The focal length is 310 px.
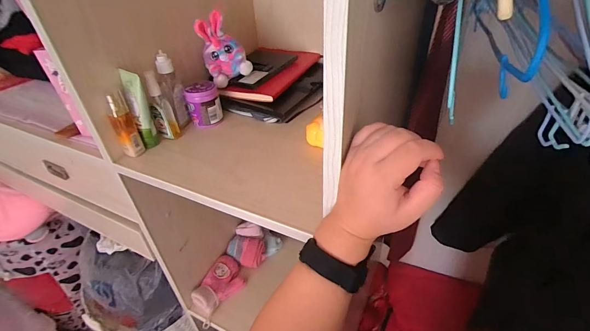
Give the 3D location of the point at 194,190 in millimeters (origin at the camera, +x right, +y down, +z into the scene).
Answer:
(-156, 39, 487)

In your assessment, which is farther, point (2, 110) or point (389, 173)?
point (2, 110)

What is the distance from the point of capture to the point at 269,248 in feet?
3.241

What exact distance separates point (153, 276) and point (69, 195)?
30.4 cm

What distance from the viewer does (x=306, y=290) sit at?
30.7 centimetres

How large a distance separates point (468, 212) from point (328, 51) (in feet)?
2.397

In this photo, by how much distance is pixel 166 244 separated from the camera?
0.731 meters

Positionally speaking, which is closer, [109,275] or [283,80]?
[283,80]

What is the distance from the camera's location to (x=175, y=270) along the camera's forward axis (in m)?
0.779

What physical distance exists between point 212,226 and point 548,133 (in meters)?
0.816

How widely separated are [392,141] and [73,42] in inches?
17.08

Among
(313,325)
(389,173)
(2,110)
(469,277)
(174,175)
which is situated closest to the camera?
(389,173)

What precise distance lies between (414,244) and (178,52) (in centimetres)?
89.5

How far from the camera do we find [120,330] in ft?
2.925

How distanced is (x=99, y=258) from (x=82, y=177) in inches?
10.18

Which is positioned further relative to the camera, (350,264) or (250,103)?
(250,103)

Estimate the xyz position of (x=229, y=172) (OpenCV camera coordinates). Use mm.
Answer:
(-109, 12, 525)

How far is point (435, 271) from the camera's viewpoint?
99.3cm

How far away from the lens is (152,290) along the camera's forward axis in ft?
2.656

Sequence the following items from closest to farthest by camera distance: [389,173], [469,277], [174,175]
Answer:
[389,173] → [174,175] → [469,277]

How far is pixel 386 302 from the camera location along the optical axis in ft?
3.526

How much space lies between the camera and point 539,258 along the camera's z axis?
0.546 m

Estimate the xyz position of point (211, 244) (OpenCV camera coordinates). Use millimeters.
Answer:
(-247, 235, 928)
